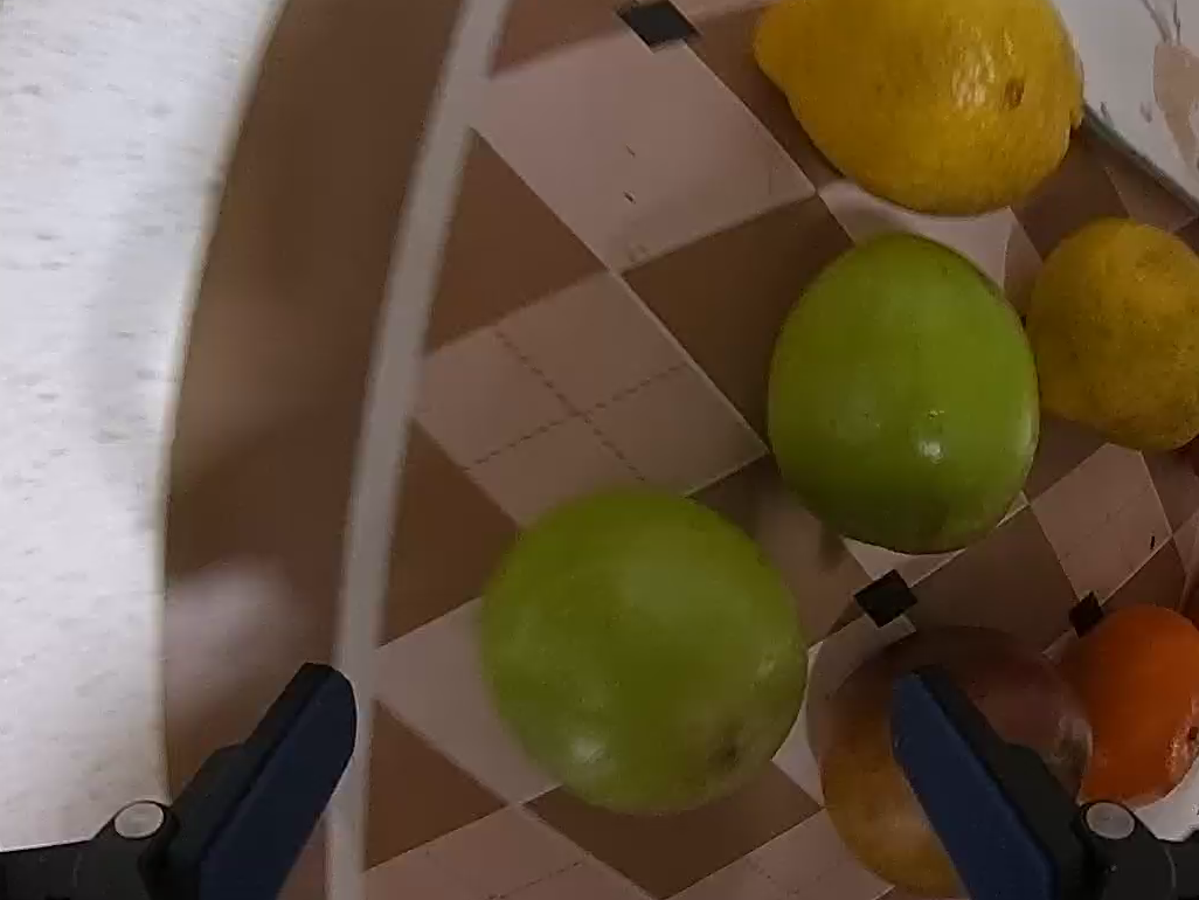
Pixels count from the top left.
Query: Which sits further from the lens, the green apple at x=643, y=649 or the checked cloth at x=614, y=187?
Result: the checked cloth
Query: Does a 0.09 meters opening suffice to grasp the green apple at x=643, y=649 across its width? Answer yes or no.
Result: yes
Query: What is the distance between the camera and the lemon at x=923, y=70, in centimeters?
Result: 12 centimeters
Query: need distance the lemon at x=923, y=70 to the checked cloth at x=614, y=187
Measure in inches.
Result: 3 inches
